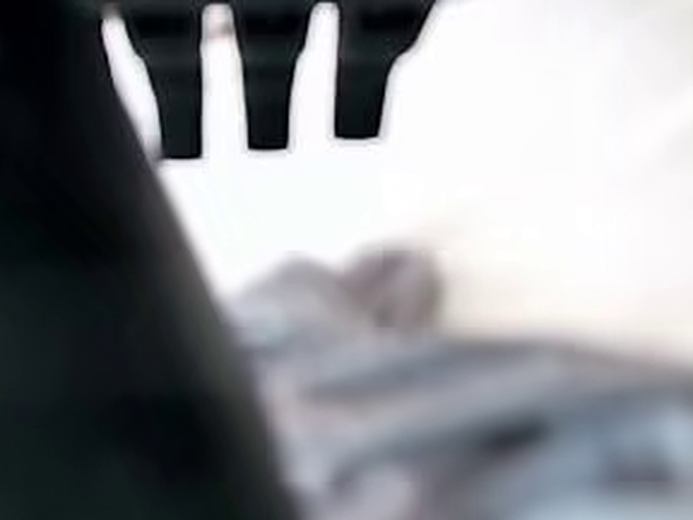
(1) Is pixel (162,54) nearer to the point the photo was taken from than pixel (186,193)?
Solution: Yes.
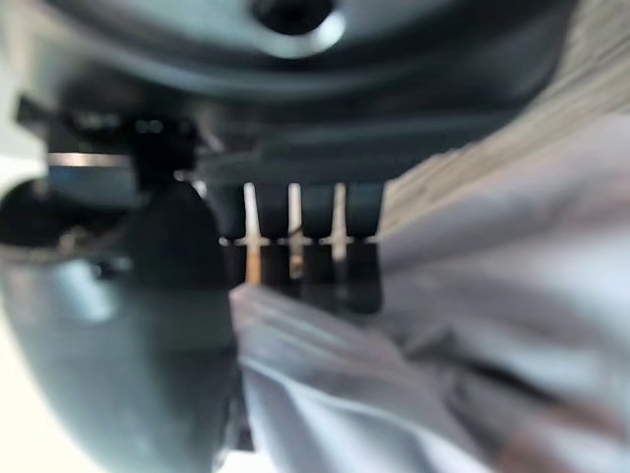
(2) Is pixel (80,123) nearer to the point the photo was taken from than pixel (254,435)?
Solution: Yes.
